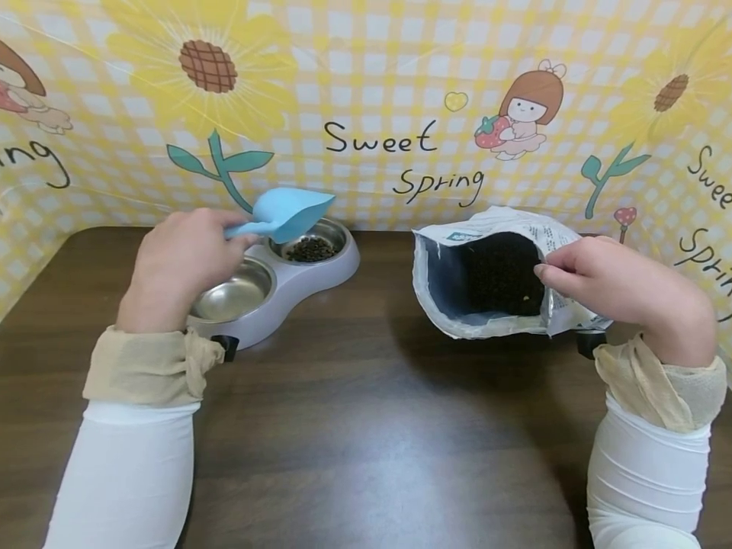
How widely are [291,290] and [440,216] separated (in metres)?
0.315

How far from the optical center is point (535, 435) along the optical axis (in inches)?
17.17

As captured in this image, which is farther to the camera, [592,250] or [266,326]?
[266,326]

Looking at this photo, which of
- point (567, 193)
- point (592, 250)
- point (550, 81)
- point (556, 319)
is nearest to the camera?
point (592, 250)

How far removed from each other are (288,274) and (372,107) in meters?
0.281

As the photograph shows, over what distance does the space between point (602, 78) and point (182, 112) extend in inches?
21.54

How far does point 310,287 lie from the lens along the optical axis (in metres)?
0.579

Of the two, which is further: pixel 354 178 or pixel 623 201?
pixel 623 201

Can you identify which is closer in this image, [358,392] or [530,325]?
[530,325]

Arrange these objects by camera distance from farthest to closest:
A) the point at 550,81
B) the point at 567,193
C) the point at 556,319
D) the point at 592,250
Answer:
the point at 567,193, the point at 550,81, the point at 556,319, the point at 592,250

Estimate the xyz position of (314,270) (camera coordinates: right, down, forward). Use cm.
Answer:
(-7.6, -0.8, 57.6)

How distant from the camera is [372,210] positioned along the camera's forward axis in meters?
0.656

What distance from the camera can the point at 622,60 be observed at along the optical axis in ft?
1.494

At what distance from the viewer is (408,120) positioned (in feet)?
1.645

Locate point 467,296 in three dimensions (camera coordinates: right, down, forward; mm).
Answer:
(153, 37, 551)

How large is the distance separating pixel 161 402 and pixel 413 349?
0.316 m

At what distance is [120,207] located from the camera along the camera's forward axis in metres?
0.654

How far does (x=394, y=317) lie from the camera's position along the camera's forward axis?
1.894 feet

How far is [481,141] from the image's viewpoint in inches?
21.64

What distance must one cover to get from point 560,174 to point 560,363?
1.161 feet

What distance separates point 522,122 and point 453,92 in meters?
0.133

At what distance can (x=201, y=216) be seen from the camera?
0.375 meters

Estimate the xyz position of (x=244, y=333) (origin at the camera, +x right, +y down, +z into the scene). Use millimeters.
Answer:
(-160, 87, 521)
